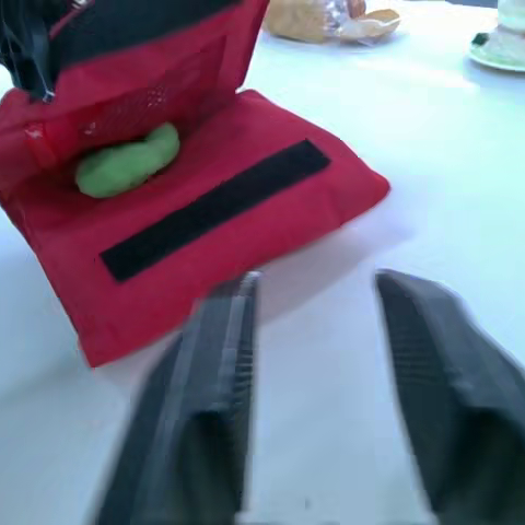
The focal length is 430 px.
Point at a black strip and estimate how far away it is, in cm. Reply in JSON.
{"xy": [293, 164], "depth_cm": 23.3}
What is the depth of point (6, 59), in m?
0.214
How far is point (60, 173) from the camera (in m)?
0.236
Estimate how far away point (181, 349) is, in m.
0.066
